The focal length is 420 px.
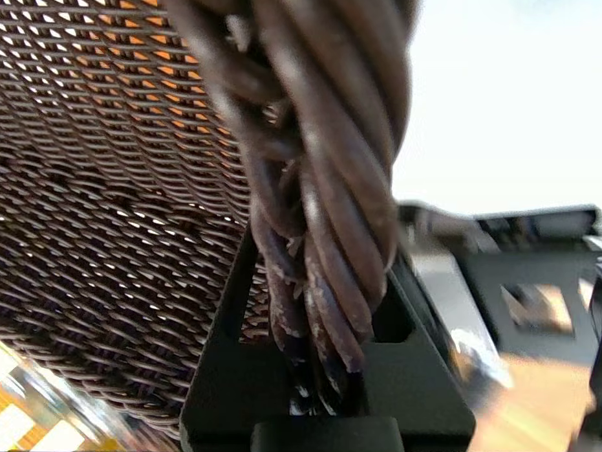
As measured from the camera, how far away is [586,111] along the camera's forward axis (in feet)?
1.043

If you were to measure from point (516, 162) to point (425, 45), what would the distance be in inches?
4.85

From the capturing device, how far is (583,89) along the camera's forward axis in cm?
31.1

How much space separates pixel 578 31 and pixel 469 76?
2.81 inches

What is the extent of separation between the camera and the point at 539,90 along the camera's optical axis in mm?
326

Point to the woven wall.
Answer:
(41,155)

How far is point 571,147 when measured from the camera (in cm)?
33.7

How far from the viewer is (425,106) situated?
0.379m

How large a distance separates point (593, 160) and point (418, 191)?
14.2 cm

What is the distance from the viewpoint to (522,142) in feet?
1.164

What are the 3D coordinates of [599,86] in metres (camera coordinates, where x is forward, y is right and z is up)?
(0.305, 0.202, 0.095)

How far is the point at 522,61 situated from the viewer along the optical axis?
1.048 ft

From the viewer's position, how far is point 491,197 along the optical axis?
39.3 centimetres

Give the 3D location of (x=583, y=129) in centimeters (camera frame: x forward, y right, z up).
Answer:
(32.6, 20.6, 7.1)

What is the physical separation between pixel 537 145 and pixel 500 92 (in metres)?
0.052
